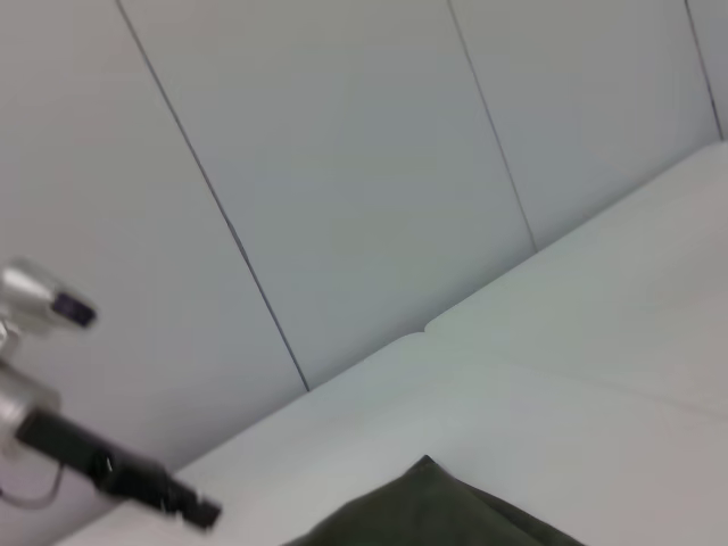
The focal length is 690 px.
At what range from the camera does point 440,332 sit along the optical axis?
33.00 inches

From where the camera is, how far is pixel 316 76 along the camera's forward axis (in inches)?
32.62

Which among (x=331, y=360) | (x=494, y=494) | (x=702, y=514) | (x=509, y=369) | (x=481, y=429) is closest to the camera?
(x=702, y=514)

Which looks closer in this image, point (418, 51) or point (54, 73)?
point (54, 73)

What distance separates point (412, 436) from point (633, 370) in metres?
0.202

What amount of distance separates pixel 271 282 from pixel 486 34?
438 millimetres

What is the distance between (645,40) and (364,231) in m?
0.530

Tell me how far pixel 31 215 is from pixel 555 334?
1.807 ft

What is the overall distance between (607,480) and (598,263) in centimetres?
41.3

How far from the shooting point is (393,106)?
874 millimetres

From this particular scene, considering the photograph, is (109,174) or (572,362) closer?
(572,362)

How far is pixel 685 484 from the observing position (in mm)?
443

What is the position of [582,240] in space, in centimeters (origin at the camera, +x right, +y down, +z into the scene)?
(28.6, -4.8, 93.5)

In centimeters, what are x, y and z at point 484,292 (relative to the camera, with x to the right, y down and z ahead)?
(14.8, 2.2, 90.1)

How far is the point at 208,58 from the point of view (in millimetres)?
775

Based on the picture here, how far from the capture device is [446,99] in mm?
905

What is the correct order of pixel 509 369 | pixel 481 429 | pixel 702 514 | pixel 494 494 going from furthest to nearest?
pixel 509 369
pixel 481 429
pixel 494 494
pixel 702 514

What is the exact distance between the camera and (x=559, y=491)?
483 mm

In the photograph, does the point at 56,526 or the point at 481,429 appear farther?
the point at 56,526

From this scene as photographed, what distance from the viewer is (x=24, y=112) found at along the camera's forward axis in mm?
702

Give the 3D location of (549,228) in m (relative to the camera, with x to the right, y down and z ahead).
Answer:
(0.257, -0.069, 0.993)

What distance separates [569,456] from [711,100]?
79.9cm

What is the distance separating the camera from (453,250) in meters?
0.928
